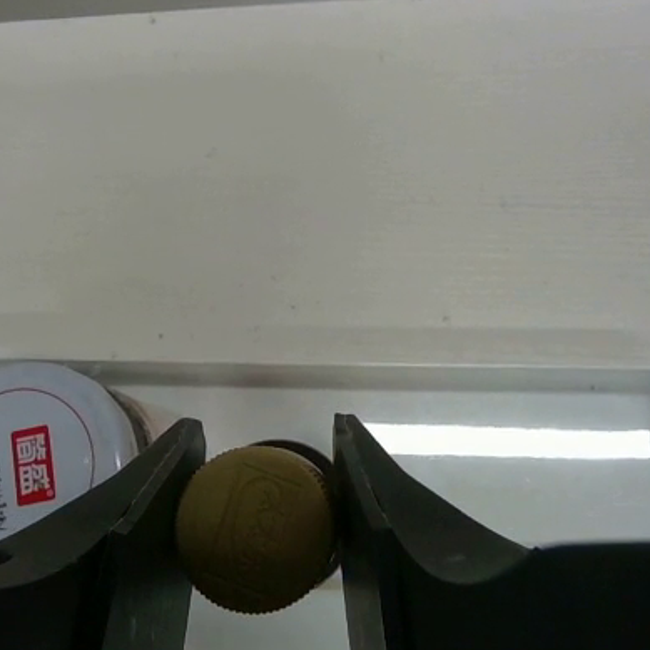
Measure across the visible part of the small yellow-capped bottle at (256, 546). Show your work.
Actual span ≈ 2.8 cm
Opposite edges: (252, 446), (259, 614)
Apparent span = sqrt((259 - 252)^2 + (614 - 446)^2) = 168 px
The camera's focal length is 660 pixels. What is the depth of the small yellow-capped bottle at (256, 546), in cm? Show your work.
Depth = focal length * actual span / apparent span = 660 * 2.8 / 168 = 11.0 cm
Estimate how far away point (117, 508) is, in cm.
9.1
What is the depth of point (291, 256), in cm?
29.0
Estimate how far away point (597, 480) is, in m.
0.253
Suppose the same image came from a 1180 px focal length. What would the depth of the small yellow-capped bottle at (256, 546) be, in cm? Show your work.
Depth = focal length * actual span / apparent span = 1180 * 2.8 / 168 = 19.7 cm
